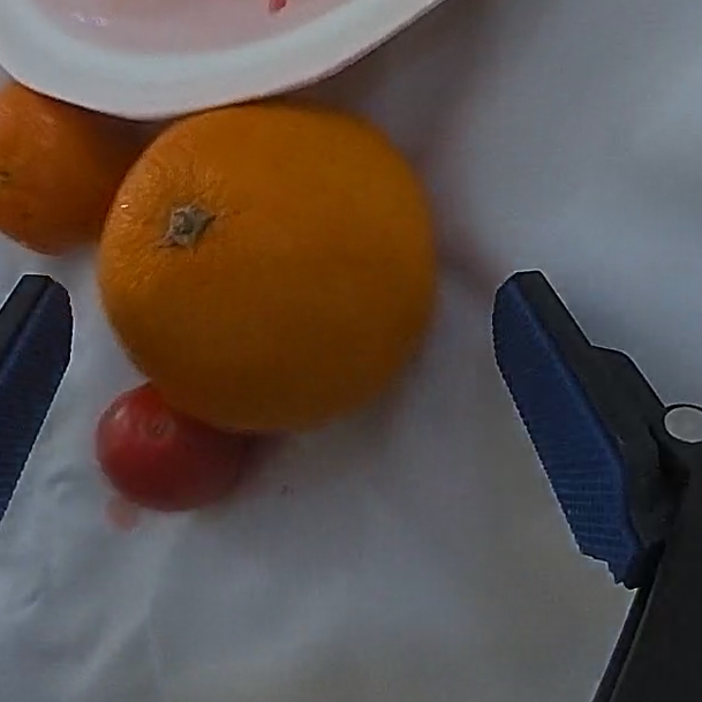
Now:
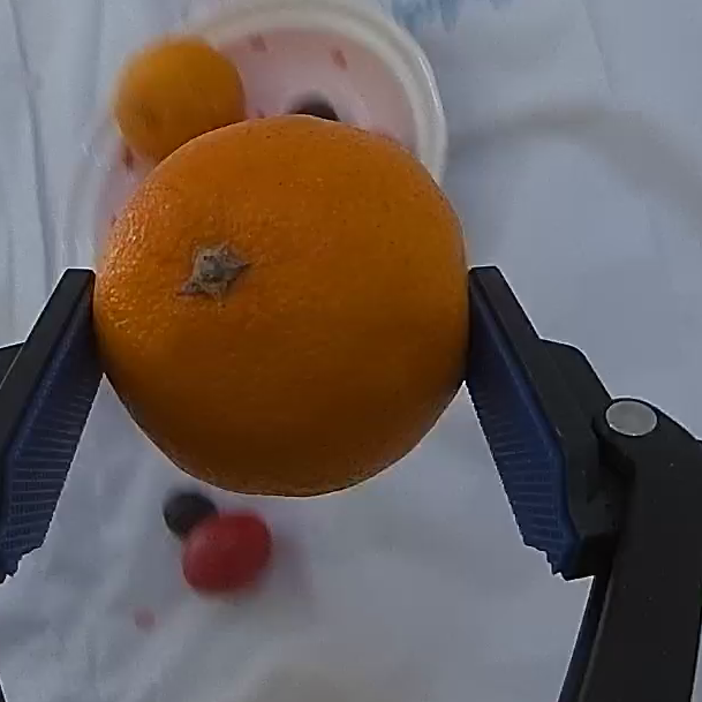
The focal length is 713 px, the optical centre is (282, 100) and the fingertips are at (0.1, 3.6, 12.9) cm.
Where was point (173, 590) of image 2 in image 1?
[149, 504]
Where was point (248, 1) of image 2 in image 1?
out of view
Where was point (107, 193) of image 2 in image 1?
out of view
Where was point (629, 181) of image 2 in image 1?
out of view
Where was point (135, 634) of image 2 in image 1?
[105, 533]
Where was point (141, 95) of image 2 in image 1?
out of view
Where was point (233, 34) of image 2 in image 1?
out of view
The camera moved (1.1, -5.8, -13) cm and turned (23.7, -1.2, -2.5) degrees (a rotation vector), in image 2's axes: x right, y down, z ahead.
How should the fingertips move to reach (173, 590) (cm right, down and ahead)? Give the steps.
Same point in image 1: (149, 504)
Lens distortion: too large to triangulate
Depth by eye ≈ 23.7 cm
Right of the camera ≈ -4.4 cm
Down from the camera ≈ 20.0 cm
From the fingertips = (right, down, depth) - fingertips = (-4.4, 20.0, 23.7) - (0.1, 3.6, 12.9) = (-4.5, 16.4, 10.8) cm
Would closing now pinch that exact spot? no
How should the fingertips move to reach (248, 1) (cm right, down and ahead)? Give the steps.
Same point in image 1: out of view, so can't triangulate
Depth by eye ≈ 36.0 cm
Right of the camera = (x - centre x) × depth / focal length = (248 - 282) × 36.0 / 713 = -1.7 cm
Down from the camera = (y - centre y) × depth / focal length = (1 - 100) × 36.0 / 713 = -5.0 cm
From the fingertips = (right, down, depth) - fingertips = (-1.7, -5.0, 36.0) - (0.1, 3.6, 12.9) = (-1.8, -8.6, 23.1) cm
Would closing now pinch that exact spot? no
